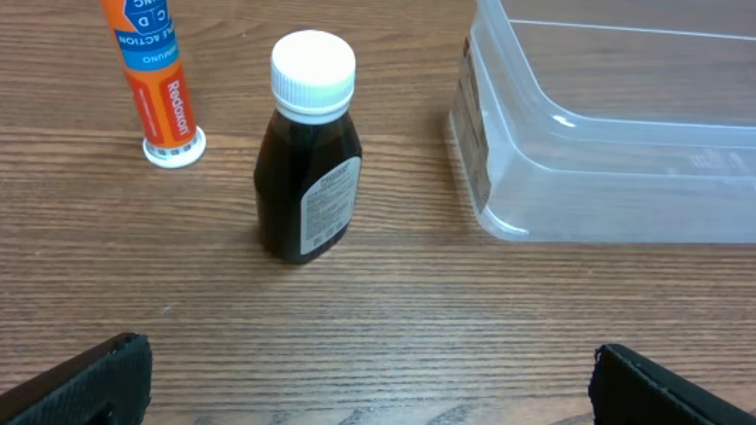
Keeping the orange tube at <141, 39> visible while masking the white cap at <313, 76>, from which side of the image should a card slide in: right or left?
Options: left | right
right
After a horizontal flip (left swapped with right), which half of the image would the orange tube at <141, 39> be in, right or left?
Options: left | right
right
